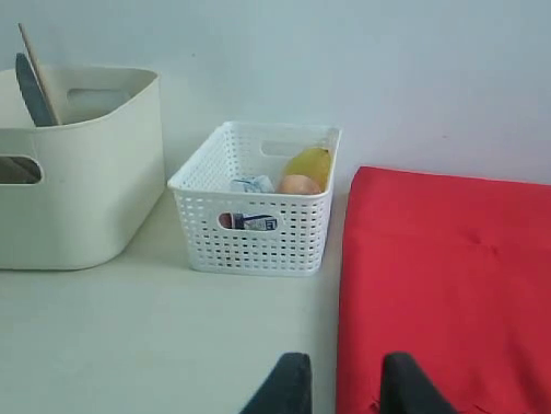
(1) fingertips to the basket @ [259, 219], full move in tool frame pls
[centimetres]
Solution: left: 7.3 centimetres, down: 7.8 centimetres, forward: 36.4 centimetres
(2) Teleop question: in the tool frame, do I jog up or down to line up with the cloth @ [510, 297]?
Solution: down
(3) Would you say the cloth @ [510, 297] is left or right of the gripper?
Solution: right
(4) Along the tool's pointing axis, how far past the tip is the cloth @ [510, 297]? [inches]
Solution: about 13.0 inches
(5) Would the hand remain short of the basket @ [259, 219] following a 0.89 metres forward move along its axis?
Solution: no
